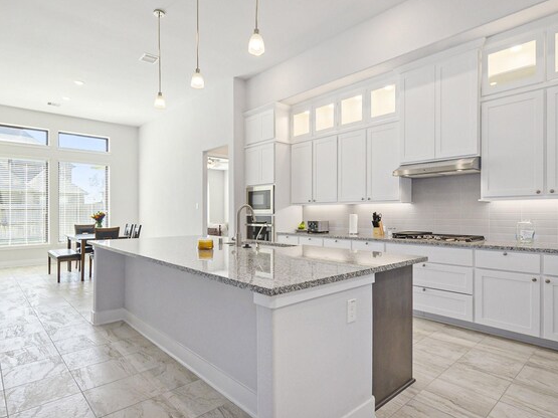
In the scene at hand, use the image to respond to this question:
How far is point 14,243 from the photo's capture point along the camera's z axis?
7246mm

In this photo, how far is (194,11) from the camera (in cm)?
382

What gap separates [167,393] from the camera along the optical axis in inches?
86.5

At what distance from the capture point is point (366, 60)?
4.03 metres

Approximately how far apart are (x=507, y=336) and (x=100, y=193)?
8.49 metres

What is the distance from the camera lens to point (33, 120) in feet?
24.3

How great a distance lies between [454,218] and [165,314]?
3162 millimetres

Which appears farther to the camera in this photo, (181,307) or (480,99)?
(480,99)

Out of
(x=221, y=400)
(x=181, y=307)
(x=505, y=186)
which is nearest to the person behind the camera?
(x=221, y=400)

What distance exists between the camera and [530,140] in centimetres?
311

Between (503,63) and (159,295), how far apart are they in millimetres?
3822

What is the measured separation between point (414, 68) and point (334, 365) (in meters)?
3.33

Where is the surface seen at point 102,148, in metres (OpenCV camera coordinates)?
(-4.39, -1.51, 8.48)

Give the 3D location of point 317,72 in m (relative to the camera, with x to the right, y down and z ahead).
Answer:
(0.51, -1.81, 4.61)

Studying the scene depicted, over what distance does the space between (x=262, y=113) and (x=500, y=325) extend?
4018 millimetres

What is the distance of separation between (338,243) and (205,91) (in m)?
3.91

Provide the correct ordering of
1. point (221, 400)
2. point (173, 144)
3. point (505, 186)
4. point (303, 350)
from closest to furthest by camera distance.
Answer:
point (303, 350) < point (221, 400) < point (505, 186) < point (173, 144)

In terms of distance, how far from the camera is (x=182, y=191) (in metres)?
7.14

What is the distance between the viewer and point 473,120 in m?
3.38

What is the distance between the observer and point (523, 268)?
9.70 ft

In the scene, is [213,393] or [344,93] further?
[344,93]

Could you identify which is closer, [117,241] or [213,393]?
[213,393]

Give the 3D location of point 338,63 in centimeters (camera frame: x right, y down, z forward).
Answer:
(74, -182, 433)
